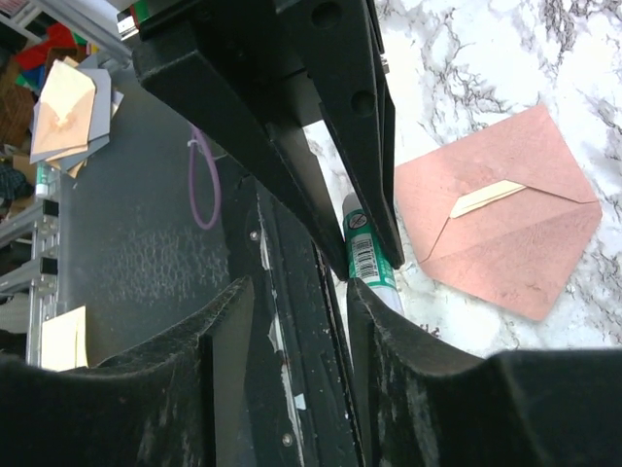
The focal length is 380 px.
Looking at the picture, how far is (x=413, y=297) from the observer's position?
387 millimetres

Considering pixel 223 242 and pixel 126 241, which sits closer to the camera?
pixel 223 242

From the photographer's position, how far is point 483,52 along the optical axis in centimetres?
40.6

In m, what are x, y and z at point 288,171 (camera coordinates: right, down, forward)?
(-0.009, -0.024, 0.140)

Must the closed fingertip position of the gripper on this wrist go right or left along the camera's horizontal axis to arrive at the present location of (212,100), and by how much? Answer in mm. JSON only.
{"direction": "left", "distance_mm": 25}

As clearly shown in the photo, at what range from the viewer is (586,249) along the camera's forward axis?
326 millimetres

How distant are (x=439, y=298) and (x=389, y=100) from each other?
0.822 feet

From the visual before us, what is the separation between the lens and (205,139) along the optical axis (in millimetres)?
571

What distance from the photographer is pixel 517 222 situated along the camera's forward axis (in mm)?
356

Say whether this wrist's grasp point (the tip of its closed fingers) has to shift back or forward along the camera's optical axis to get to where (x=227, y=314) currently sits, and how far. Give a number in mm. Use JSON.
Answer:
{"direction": "back", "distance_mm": 46}

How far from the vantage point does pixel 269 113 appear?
0.453 ft

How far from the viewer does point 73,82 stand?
72.2 centimetres

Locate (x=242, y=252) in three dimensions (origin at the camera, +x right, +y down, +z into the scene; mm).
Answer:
(-93, 21, 495)

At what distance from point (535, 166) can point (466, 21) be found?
0.190 m

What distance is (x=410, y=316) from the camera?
384 mm

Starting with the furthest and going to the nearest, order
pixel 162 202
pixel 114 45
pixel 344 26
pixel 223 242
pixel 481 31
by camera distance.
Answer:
pixel 114 45, pixel 162 202, pixel 223 242, pixel 481 31, pixel 344 26

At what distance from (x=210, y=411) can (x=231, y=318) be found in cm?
2.7

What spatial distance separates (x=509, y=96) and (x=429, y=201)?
133 millimetres

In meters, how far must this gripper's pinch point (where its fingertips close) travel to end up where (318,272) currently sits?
0.292

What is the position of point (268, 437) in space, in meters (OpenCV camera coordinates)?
(-0.051, 0.225, 0.424)

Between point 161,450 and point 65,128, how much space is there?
83.9 centimetres

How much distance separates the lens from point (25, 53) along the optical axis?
2.138m

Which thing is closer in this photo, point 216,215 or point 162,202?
point 216,215

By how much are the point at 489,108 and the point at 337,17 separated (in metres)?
0.350

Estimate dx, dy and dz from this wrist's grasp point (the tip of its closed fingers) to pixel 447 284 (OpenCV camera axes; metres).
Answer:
(0.134, 0.027, 0.217)

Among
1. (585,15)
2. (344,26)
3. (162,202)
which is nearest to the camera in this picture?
(344,26)
